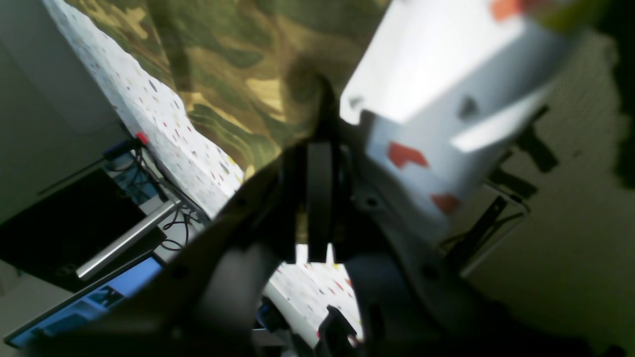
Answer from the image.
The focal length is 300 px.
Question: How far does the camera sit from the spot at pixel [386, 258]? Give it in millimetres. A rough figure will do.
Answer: 71 millimetres

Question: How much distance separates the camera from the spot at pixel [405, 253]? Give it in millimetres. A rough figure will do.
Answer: 68 millimetres

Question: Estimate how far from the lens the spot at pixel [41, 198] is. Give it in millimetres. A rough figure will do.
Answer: 689 millimetres

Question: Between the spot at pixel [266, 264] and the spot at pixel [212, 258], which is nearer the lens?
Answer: the spot at pixel [212, 258]

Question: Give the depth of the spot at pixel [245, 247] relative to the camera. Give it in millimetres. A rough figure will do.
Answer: 77 millimetres

